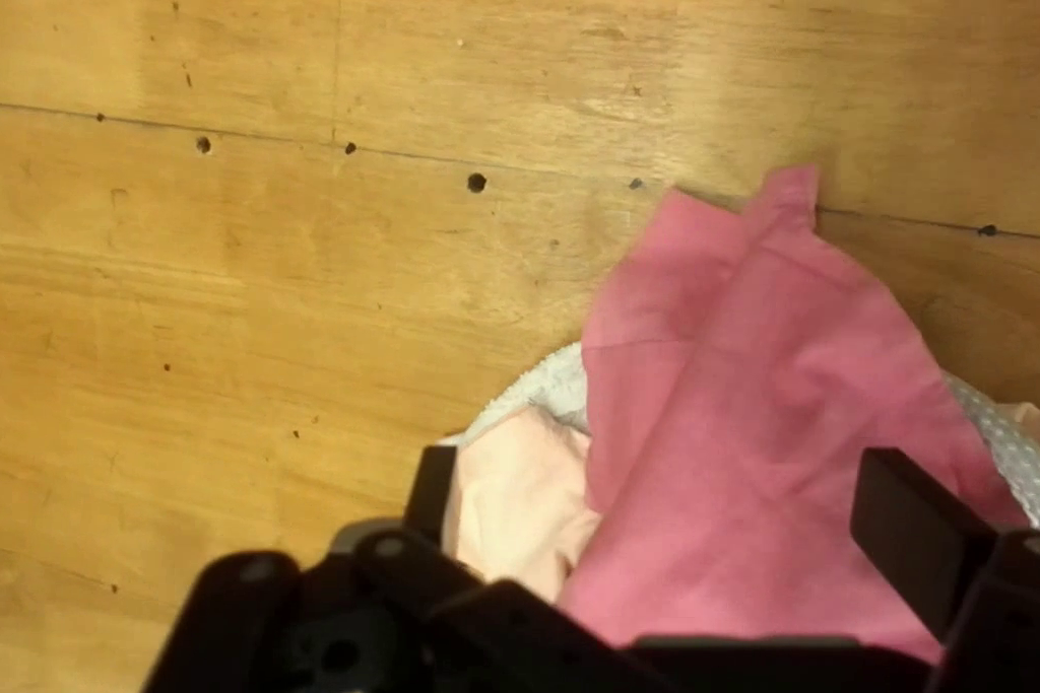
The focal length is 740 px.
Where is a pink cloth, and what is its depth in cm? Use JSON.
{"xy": [762, 366], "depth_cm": 24.0}
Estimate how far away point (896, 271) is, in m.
0.314
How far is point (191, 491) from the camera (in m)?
0.461
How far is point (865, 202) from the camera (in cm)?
31.2
